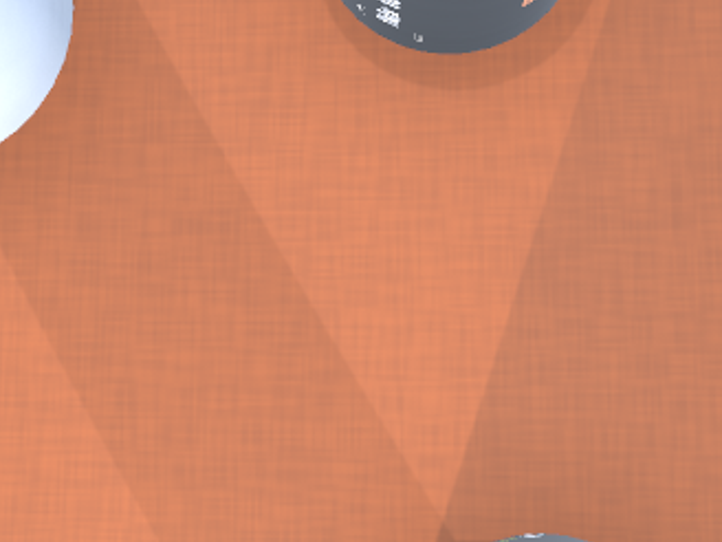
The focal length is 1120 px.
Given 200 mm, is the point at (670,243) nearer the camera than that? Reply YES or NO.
NO.

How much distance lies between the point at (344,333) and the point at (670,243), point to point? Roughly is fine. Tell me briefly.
~92 mm

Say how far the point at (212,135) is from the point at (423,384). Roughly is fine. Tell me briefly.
Approximately 91 mm.

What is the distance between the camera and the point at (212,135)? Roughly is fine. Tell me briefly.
313 mm from the camera.

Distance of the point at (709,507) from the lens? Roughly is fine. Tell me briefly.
Roughly 299 mm.

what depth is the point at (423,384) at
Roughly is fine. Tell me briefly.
Around 305 mm.

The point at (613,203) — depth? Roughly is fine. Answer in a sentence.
It's roughly 308 mm from the lens.

